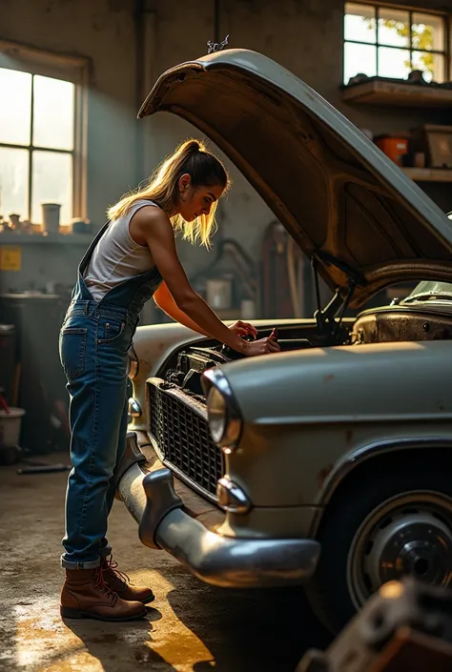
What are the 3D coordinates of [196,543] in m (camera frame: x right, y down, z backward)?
(-0.08, 0.56, -2.40)

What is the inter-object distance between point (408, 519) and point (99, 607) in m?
1.17

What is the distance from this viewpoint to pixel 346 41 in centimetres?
773

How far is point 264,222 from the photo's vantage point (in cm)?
752

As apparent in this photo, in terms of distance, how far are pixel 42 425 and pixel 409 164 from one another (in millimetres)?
3722

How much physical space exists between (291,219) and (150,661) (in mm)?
1866

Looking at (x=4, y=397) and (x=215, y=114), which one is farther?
(x=4, y=397)

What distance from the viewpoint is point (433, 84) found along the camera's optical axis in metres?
7.57

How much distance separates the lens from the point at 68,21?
6.67 meters

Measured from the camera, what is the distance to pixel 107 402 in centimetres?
292

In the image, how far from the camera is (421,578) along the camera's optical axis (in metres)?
2.40

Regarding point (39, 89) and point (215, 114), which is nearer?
point (215, 114)

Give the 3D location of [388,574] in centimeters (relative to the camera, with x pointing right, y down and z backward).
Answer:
(44, 64, -238)

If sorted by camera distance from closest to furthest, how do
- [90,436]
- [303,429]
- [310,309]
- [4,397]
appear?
1. [303,429]
2. [90,436]
3. [4,397]
4. [310,309]

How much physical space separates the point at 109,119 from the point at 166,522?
4.87 meters

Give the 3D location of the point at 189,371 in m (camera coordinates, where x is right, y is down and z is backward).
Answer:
(-0.13, 0.13, -3.25)

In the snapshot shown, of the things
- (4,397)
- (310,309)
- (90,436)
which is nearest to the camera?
(90,436)

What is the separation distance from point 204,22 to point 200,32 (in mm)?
94

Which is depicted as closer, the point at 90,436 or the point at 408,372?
the point at 408,372

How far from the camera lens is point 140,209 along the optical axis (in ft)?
9.49

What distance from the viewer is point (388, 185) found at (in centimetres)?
252

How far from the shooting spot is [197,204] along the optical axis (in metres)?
2.98

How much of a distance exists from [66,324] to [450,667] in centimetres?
179
